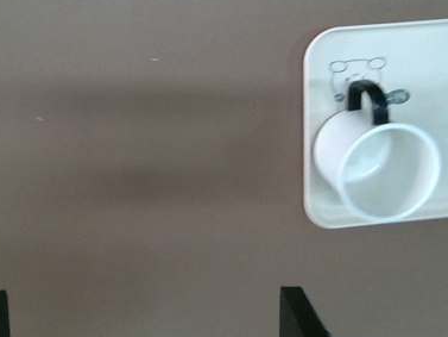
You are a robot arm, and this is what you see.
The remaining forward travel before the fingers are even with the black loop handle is 30.0 cm.
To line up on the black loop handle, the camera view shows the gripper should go up.
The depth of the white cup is 50.6 cm.
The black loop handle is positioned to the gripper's right.
